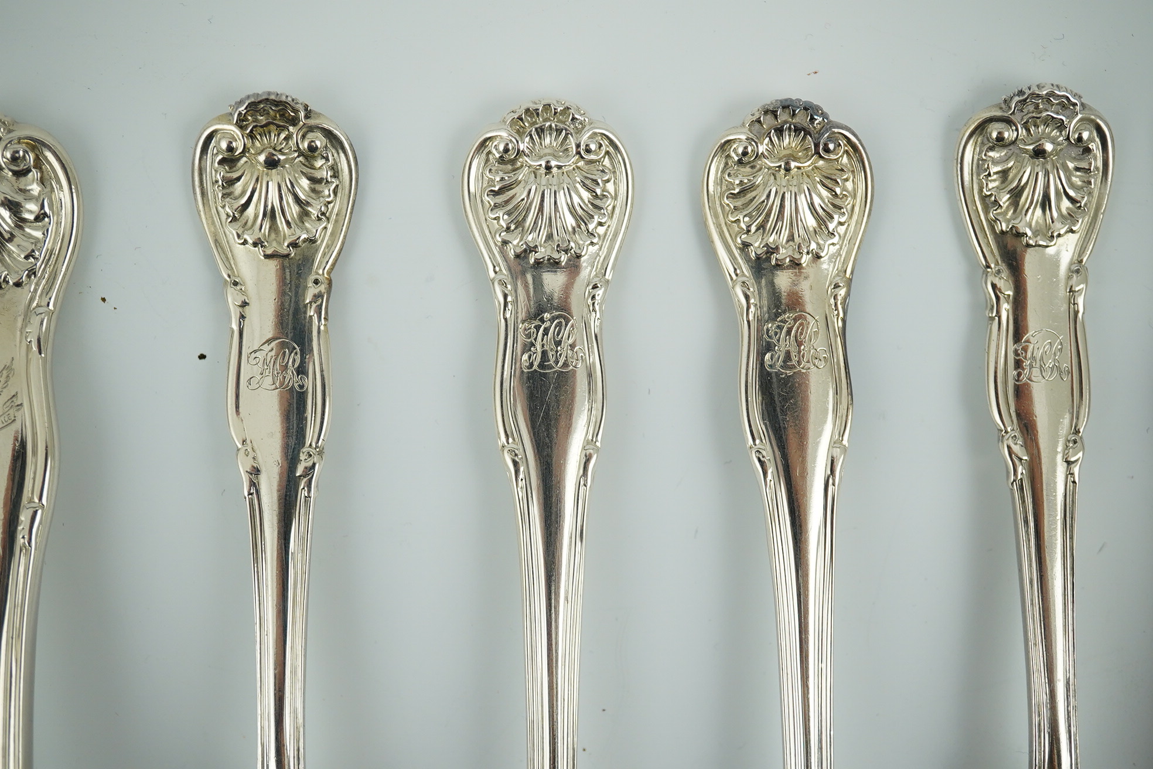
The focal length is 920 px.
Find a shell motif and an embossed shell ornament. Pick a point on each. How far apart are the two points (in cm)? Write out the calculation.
Shell motif: at (788, 183), depth: about 13.6 cm
Embossed shell ornament: at (549, 183), depth: about 13.5 cm
Difference across the image: about 3.5 cm
Depth difference = 13.6 - 13.5 = 0.1 cm
Distance = sqrt(difference across the image^2 + depth difference^2) = sqrt(3.5^2 + 0.1^2) = 3.5 cm
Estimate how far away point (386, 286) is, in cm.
13.7
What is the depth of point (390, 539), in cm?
13.8
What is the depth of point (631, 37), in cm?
13.9
